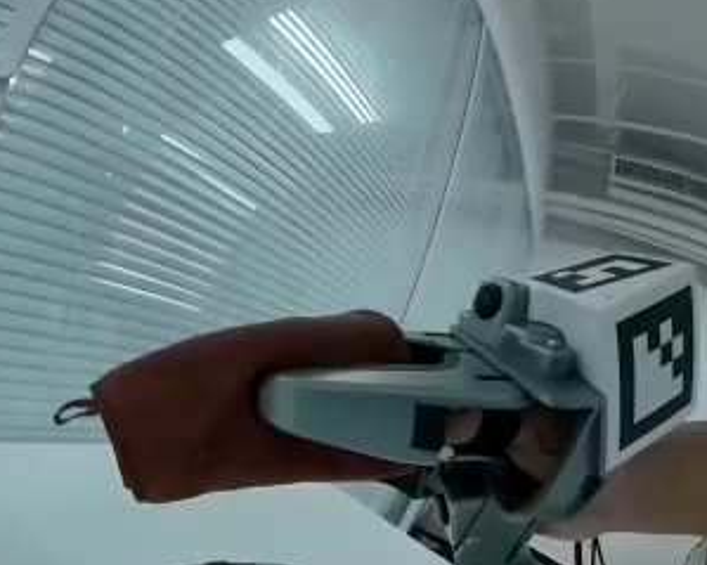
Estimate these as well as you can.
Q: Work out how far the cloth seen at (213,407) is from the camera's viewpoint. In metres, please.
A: 0.125 metres.
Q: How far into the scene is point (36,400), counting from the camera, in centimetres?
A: 32.2 centimetres.
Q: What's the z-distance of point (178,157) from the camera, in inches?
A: 18.6 inches.
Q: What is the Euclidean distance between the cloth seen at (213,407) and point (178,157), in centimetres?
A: 45.7 centimetres.
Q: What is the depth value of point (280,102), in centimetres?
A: 61.2 centimetres.
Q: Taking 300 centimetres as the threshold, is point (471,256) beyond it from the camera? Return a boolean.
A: False
